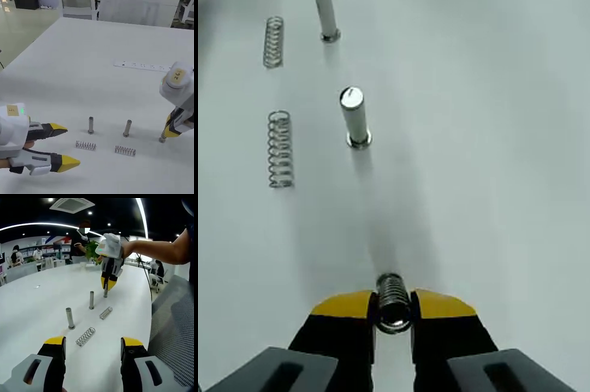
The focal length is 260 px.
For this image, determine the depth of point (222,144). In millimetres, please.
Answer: It's roughly 158 millimeters from the lens.
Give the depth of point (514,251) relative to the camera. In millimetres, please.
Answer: About 161 millimeters.
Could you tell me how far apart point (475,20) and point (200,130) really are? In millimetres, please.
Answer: Around 262 millimeters.
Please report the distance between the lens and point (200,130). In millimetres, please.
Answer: It's 158 millimeters away.
